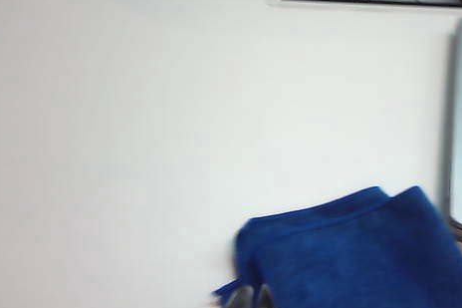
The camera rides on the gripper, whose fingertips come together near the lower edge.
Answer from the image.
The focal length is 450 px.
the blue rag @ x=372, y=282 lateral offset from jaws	59 mm right
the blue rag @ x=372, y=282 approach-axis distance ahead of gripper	155 mm
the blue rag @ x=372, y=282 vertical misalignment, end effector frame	165 mm down
